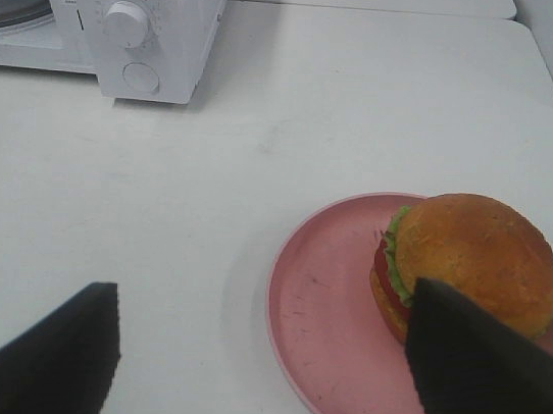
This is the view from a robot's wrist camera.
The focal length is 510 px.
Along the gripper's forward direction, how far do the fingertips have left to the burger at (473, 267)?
About 16 cm.
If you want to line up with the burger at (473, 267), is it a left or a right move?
Right.
